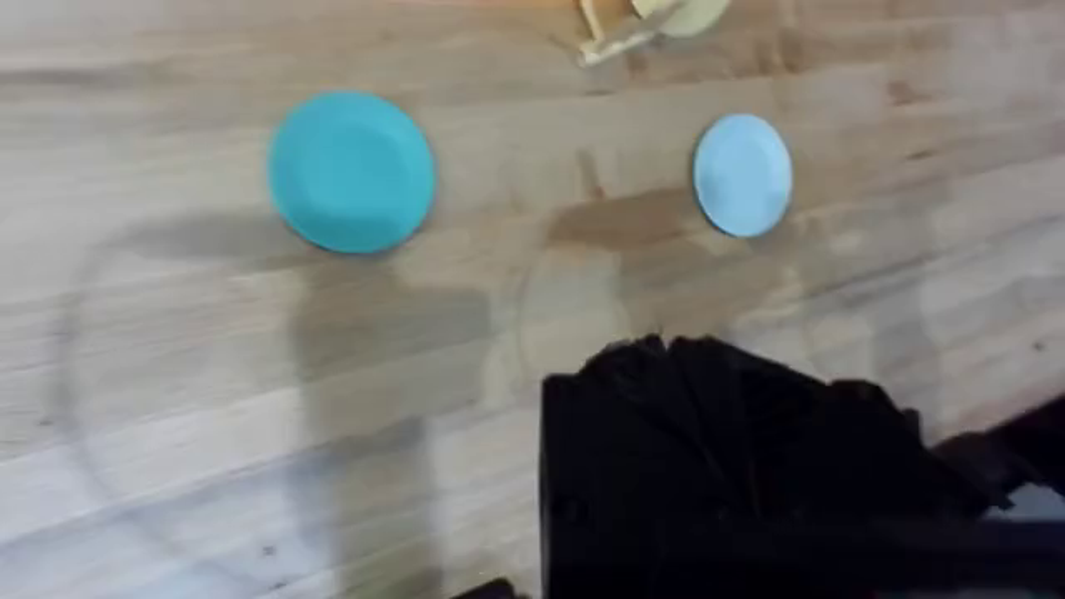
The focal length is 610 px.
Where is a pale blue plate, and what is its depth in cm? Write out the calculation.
Location: (741, 168)
Opposite edges: (743, 115), (743, 237)
Size in pixels = 237 - 115 = 122 px
Physical size: about 11.3 cm
Distance = focal length * physical size / size in pixels = 610 * 11.3 / 122 = 56.5 cm
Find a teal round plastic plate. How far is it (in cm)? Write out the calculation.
Location: (353, 167)
Opposite edges: (270, 172), (433, 172)
Size in pixels = 433 - 270 = 163 px
Physical size: about 11.2 cm
Distance = focal length * physical size / size in pixels = 610 * 11.2 / 163 = 41.9 cm
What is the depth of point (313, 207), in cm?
42.3
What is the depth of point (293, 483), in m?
0.428
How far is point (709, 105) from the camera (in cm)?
55.8
